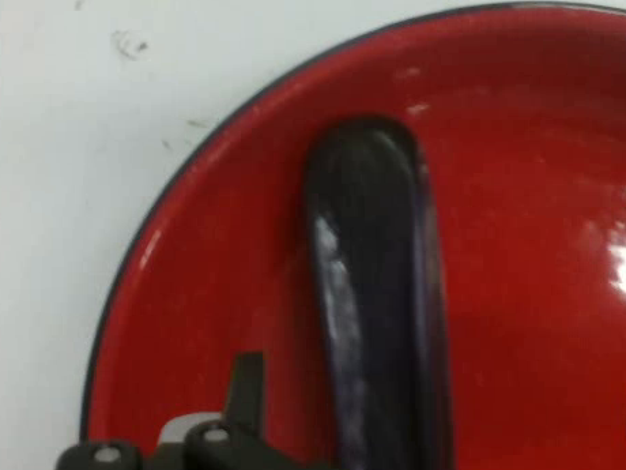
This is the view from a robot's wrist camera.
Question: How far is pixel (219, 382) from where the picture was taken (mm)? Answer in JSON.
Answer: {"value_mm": 270}

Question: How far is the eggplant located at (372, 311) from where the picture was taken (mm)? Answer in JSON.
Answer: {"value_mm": 235}

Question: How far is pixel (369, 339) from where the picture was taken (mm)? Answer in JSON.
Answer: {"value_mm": 232}

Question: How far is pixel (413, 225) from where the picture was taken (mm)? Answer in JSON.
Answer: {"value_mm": 240}

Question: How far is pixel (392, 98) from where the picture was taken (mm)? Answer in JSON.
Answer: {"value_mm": 274}

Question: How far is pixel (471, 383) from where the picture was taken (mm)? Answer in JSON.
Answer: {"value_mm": 256}

